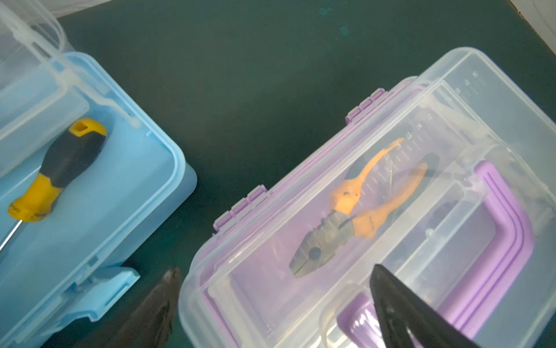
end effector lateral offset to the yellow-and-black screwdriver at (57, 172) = Left by 217 millimetres
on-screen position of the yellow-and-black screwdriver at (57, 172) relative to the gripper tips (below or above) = Above
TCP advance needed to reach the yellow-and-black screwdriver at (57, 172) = 108 millimetres
